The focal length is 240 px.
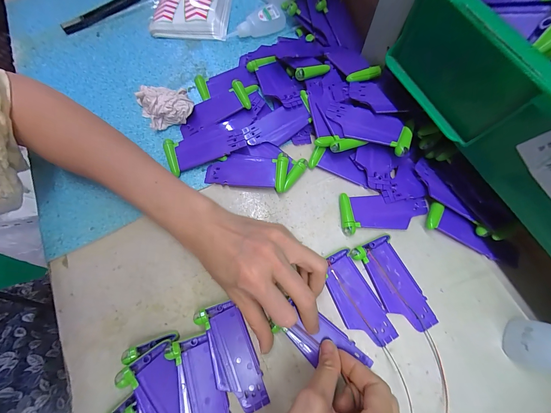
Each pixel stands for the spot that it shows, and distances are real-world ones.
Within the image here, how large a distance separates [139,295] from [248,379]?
129mm

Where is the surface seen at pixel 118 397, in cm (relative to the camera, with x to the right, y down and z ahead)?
(-13.7, 16.7, 21.2)

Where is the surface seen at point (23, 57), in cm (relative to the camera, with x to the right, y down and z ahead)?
(-34.3, -20.3, 33.0)

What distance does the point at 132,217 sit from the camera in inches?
10.21

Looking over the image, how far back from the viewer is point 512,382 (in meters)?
0.205

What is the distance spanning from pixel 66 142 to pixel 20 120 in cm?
4.1

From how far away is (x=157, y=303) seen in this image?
234 mm

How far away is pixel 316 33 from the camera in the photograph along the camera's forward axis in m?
0.315

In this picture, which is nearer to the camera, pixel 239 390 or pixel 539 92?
pixel 539 92

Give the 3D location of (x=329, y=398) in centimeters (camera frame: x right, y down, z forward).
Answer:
(3.8, 13.3, 16.8)

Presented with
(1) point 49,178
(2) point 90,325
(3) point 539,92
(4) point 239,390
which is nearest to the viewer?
(3) point 539,92

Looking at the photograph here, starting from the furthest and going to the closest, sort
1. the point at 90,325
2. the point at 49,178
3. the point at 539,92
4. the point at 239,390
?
the point at 49,178 > the point at 90,325 > the point at 239,390 > the point at 539,92

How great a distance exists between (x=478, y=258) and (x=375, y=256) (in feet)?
0.335

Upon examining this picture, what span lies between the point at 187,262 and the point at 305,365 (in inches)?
5.76

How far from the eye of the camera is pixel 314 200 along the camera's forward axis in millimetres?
263

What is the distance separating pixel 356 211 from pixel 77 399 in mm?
306

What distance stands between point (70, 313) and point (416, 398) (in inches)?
12.67

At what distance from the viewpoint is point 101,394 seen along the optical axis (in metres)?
0.212

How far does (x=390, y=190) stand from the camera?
0.836ft

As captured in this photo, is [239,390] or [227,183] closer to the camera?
[239,390]

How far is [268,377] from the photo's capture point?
0.212 m

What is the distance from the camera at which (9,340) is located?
25.2 cm
